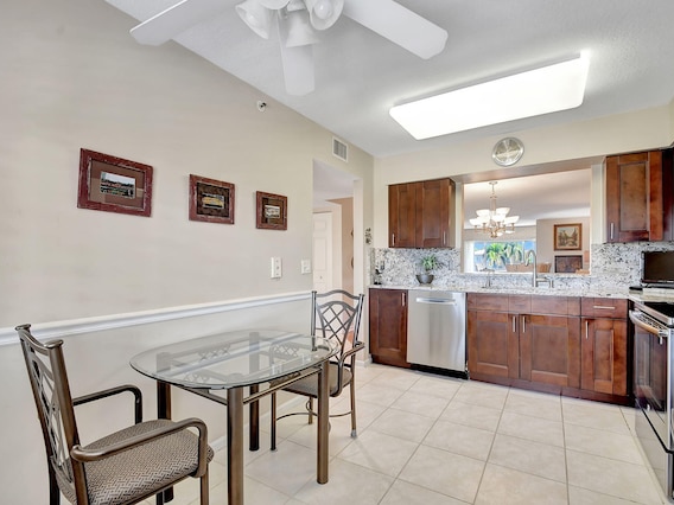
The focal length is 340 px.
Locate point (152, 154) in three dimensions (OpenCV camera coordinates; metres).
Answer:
(-1.00, -0.53, 1.85)

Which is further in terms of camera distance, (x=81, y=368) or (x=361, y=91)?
(x=361, y=91)

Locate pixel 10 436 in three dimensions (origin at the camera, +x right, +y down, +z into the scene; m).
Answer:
(-1.30, 0.73, 1.37)

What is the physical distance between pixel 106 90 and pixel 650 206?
389 centimetres

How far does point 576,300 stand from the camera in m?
2.82

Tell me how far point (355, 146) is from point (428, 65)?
161 centimetres

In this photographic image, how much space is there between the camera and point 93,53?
1.62 meters

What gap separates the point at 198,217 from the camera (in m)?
2.08

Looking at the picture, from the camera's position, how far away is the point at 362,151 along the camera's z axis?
390cm

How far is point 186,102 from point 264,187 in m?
0.74

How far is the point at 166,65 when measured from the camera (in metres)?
1.93

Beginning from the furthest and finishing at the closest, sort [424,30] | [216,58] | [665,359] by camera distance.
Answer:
1. [216,58]
2. [665,359]
3. [424,30]

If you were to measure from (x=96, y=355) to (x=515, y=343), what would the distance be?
10.3ft

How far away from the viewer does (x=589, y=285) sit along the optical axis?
125 inches

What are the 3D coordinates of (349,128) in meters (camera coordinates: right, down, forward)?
(0.12, -1.19, 3.24)

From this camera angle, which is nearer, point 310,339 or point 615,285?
point 310,339

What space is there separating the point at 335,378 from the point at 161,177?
62.8 inches

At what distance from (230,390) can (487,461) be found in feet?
5.28

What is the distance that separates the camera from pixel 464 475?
1.86 metres

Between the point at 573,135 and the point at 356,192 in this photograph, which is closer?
the point at 573,135

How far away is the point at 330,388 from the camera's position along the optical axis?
210cm

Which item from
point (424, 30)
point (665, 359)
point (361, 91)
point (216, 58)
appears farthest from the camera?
point (361, 91)

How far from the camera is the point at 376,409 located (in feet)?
8.88
